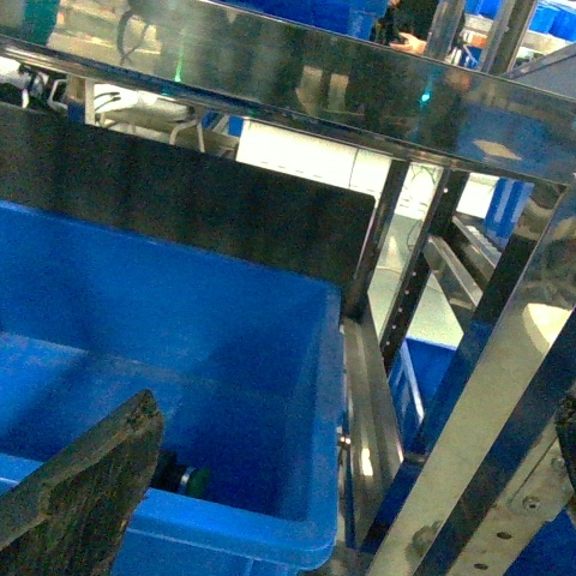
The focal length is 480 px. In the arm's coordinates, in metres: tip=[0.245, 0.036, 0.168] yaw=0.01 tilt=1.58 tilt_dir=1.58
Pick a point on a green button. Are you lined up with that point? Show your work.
Green button: at (181, 479)
Spot straight below the gripper: below the picture
Offset right in the picture ≈ -0.070 m
Offset up in the picture ≈ 0.214 m
Picture right, in the arm's axes = (cos(yaw), sin(yaw)) = (cos(0.01), sin(0.01)) = (1.000, 0.010)
Picture up, in the arm's axes = (-sin(yaw), cos(yaw)) = (-0.010, 1.000)
Move = offset right × picture right + offset up × picture up = -0.070 × (1.000, 0.010) + 0.214 × (-0.010, 1.000) = (-0.072, 0.213) m
Target = tip + move = (0.245, 0.036) + (-0.072, 0.213) = (0.173, 0.249) m
Length of the move = √((-0.072)² + 0.213²) = 0.225 m
Lined up (within 0.02 m)? 0.225 ≥ 0.02, so no
